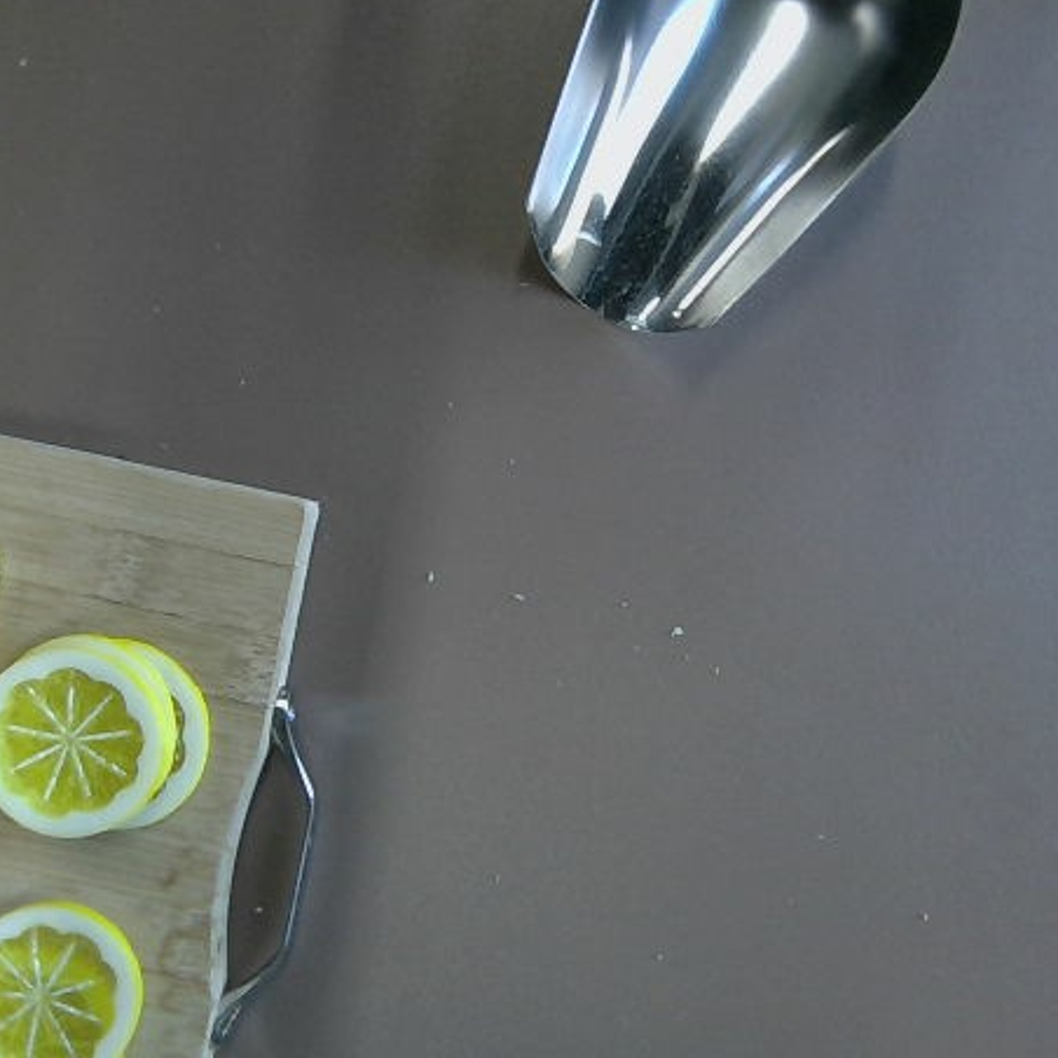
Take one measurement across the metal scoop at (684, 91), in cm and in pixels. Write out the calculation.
Physical size ≈ 9.0 cm
Opposite edges: (573, 52), (869, 157)
Size in pixels = √((869 - 573)² + (157 - 52)²) = 314 px
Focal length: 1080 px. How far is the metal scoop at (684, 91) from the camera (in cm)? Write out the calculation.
Depth = focal length × physical size / size in pixels = 1080 × 9.0 / 314 = 31.0 cm
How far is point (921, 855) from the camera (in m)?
0.346
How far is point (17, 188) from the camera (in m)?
0.347
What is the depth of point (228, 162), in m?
0.345
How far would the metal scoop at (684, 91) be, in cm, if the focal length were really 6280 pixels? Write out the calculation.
Depth = focal length × physical size / size in pixels = 6280 × 9.0 / 314 = 180.0 cm
